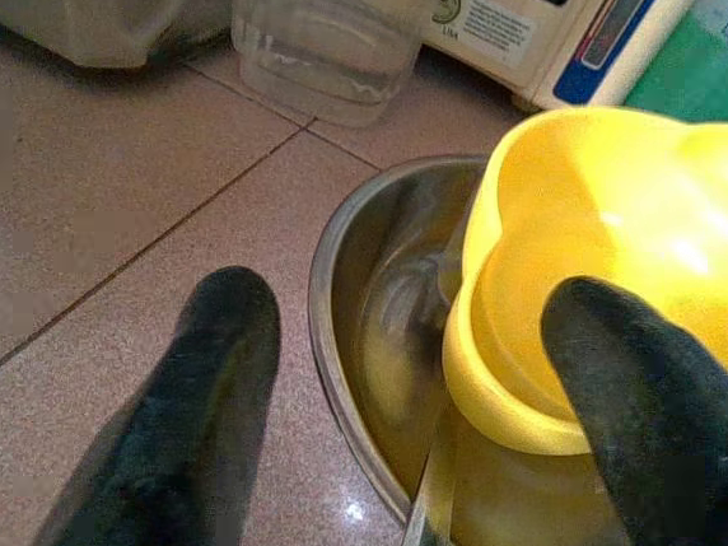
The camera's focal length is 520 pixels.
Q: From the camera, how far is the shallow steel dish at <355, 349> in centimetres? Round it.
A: Its depth is about 15 cm.
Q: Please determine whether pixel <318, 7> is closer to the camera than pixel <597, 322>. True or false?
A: false
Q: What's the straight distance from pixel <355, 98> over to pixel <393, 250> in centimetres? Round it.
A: It comes to 11 cm.
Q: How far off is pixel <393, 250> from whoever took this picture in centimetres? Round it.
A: Approximately 17 cm.
